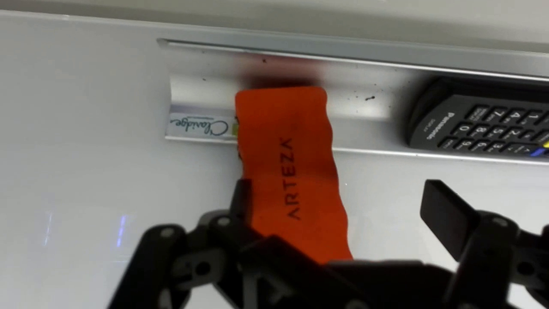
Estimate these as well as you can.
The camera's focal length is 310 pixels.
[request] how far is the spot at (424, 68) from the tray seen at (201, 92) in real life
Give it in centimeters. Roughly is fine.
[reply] The direct distance between the tray seen at (201, 92) and the spot at (424, 68) works out to 13 centimeters.
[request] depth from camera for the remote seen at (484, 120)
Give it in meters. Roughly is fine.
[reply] Looking through the camera, the remote seen at (484, 120) is about 0.19 meters away.
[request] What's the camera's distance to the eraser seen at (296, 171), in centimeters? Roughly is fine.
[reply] In this image, the depth of the eraser seen at (296, 171) is roughly 17 centimeters.
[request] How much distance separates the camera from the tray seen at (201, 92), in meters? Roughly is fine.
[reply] From the lens, the tray seen at (201, 92) is about 0.20 meters away.
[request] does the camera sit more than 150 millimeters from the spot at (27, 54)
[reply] yes
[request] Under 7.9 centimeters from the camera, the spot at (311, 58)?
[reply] no
